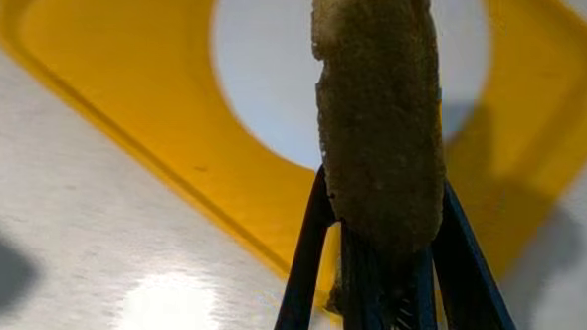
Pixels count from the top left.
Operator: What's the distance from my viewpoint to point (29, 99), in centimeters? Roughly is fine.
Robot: Estimated at 48 cm.
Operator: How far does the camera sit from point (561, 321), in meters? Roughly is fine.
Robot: 0.48 m.
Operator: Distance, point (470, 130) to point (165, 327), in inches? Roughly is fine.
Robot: That's roughly 11 in.
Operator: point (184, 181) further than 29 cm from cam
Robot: yes
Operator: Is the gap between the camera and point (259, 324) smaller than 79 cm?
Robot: yes
